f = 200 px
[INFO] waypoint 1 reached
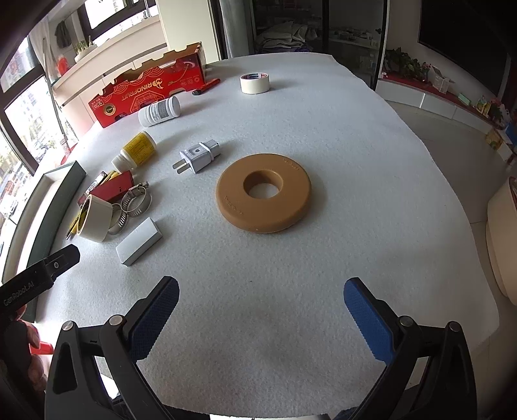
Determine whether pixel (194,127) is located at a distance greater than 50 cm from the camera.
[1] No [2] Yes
1

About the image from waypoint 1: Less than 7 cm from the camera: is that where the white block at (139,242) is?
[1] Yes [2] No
2

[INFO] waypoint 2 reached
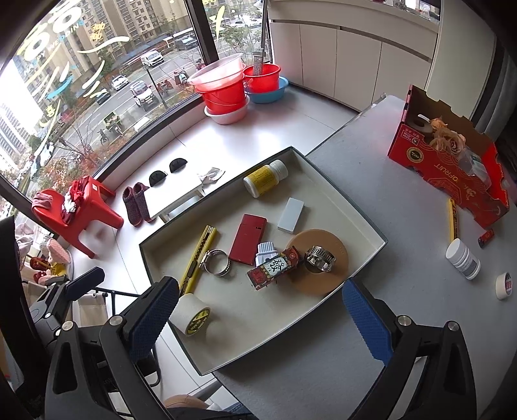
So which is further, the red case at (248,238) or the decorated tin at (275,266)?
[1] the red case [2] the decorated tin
1

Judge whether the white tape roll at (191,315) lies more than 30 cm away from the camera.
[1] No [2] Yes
1

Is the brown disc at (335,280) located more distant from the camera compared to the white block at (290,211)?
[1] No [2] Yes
1

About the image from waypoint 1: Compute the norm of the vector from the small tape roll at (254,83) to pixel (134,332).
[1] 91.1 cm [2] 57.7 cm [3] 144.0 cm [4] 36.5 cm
4

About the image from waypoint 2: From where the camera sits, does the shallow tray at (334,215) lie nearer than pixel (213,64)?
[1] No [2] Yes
2

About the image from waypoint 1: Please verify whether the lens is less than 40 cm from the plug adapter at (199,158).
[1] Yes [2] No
1

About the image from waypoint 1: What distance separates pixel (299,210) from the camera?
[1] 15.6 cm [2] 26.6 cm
1

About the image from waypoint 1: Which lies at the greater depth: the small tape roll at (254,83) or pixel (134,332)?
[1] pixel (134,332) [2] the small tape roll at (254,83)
2

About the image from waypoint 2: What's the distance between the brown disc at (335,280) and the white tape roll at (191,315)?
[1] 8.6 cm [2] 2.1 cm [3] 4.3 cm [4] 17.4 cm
4

